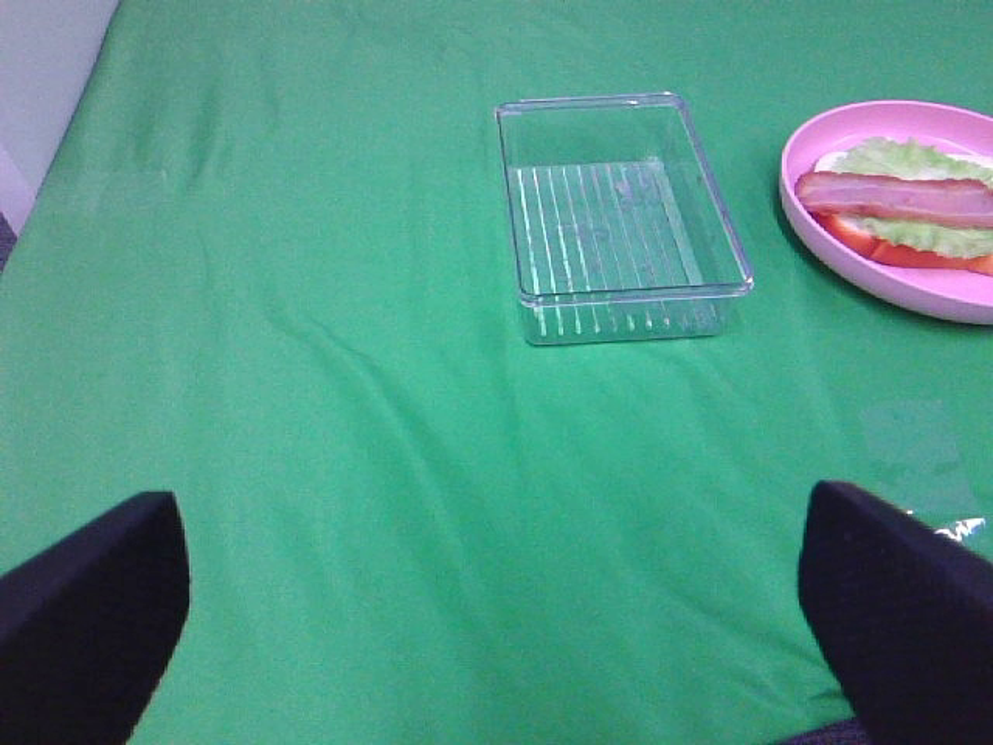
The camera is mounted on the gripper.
right shift needed to reach the round pink plate near (x=942, y=294)? Write 1 for yes and 0 for no.
=> 1
What is the remaining forward travel for the fingers to reach the round pink plate near (x=942, y=294)?
=> 322 mm
